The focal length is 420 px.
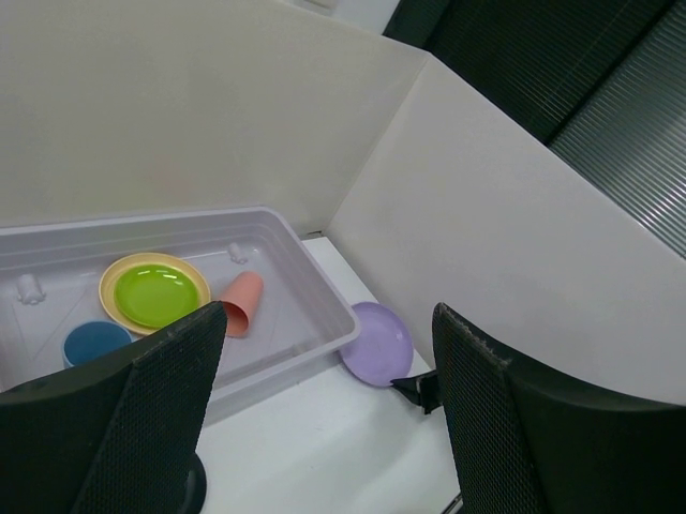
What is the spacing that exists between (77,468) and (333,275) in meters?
1.058

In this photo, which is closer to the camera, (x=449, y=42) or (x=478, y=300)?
(x=478, y=300)

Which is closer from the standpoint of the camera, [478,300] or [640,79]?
[478,300]

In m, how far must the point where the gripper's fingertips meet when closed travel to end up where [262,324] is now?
0.768

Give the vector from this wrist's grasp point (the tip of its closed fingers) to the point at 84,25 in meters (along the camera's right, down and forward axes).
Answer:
(-0.318, -0.311, 0.371)

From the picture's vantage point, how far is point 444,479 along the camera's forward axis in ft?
2.743

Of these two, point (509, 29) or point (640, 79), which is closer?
point (640, 79)

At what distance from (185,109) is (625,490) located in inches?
29.93

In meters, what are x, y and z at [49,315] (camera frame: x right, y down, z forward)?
(-0.496, 0.092, 0.704)

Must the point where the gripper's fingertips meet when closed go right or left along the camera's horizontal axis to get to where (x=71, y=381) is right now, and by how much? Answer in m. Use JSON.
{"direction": "left", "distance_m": 0.046}

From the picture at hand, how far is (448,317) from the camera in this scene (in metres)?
0.125

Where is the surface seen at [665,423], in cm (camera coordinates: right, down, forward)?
(3.4, 1.7, 4.4)

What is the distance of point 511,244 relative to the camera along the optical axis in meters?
0.876

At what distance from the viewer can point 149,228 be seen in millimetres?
818

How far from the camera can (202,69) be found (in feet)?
2.146

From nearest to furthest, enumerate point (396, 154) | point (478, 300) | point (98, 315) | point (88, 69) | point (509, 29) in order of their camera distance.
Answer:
1. point (88, 69)
2. point (98, 315)
3. point (478, 300)
4. point (396, 154)
5. point (509, 29)

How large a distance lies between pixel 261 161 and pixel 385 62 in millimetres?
330

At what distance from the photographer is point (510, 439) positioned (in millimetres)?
77

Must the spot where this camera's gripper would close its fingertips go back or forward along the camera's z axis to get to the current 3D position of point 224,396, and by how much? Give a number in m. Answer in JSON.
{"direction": "forward", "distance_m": 0.480}

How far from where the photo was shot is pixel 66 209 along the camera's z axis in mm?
705

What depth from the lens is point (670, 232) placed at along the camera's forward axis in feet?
6.543

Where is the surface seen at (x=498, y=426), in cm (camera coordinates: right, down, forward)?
(3.1, 3.3, 8.3)

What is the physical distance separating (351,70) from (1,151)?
59.8 centimetres

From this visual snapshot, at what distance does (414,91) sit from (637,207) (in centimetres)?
170.4

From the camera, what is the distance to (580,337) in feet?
2.660

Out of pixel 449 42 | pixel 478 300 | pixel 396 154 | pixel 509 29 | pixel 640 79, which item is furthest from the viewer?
pixel 449 42

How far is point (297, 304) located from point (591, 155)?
196.3cm
